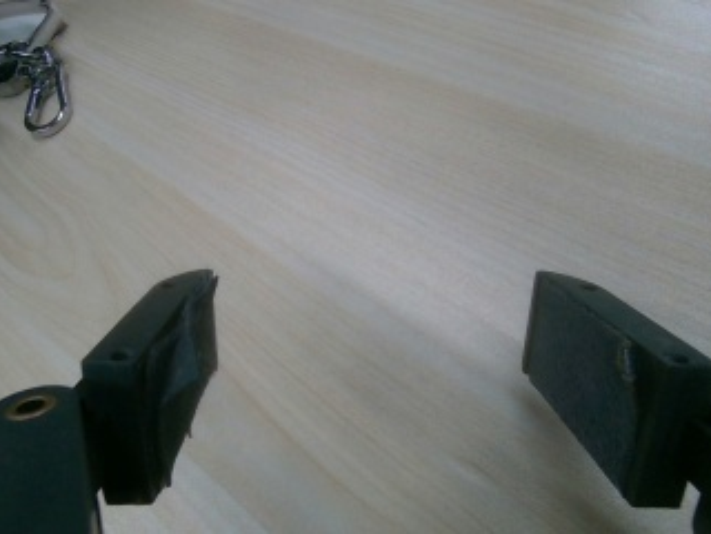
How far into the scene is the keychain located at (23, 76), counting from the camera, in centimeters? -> 22.7 centimetres
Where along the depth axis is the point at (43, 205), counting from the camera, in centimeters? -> 19.3 centimetres
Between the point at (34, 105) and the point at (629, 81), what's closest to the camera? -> the point at (629, 81)
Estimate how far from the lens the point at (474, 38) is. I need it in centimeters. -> 16.9 centimetres
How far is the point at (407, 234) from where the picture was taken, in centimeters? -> 14.4 centimetres
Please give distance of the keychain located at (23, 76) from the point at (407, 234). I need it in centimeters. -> 21.5 centimetres
